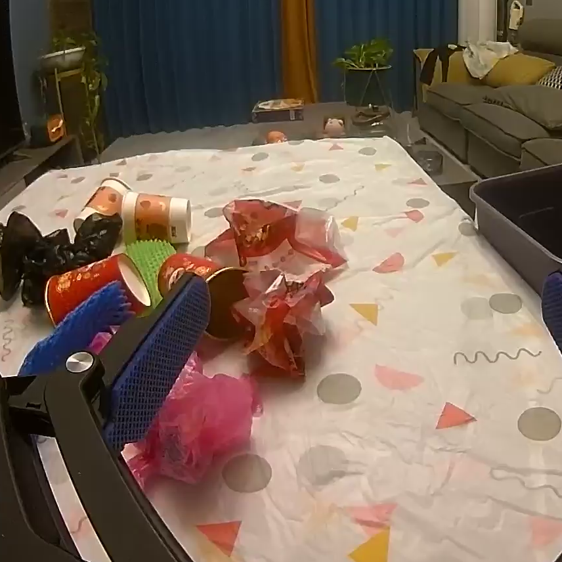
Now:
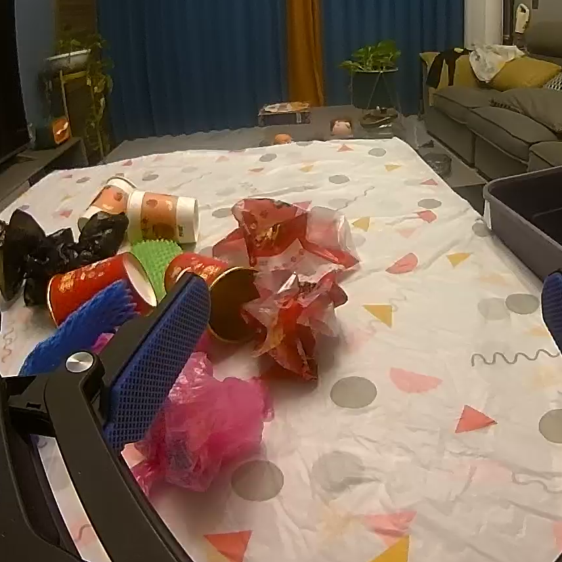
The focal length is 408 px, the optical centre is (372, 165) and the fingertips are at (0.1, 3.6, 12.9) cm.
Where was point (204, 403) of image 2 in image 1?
[195, 399]
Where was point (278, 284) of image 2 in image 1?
[266, 284]
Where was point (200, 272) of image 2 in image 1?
[195, 272]
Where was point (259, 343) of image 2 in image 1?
[248, 341]
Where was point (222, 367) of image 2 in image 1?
[212, 365]
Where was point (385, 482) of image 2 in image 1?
[368, 476]
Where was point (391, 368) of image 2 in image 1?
[376, 366]
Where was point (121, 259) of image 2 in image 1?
[115, 260]
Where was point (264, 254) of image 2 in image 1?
[254, 254]
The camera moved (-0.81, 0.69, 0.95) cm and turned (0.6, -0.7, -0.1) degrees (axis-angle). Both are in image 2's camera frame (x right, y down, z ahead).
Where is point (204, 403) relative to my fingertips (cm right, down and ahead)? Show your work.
In image 1: (195, 399)
Lens distortion: too large to triangulate
Depth by eye ≈ 18.9 cm
Right of the camera ≈ -9.6 cm
Down from the camera ≈ 13.6 cm
Offset = (right, down, depth) - fingertips = (-9.6, 13.6, 18.9) - (0.1, 3.6, 12.9) = (-9.7, 10.0, 6.0) cm
Between the fingers? no
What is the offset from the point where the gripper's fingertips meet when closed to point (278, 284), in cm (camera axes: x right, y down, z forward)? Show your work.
In image 1: (266, 284)
Lens distortion: small
Without the rotation = (266, 284) rotated by (-0.6, 0.7, 0.1) degrees = (271, 288)
Shift in x = 271 - 278 = -7 px, too small to triangulate
Depth by eye ≈ 29.0 cm
Right of the camera ≈ -7.0 cm
Down from the camera ≈ 8.9 cm
Offset = (right, down, depth) - fingertips = (-7.0, 8.9, 29.0) - (0.1, 3.6, 12.9) = (-7.1, 5.3, 16.1) cm
Between the fingers? no
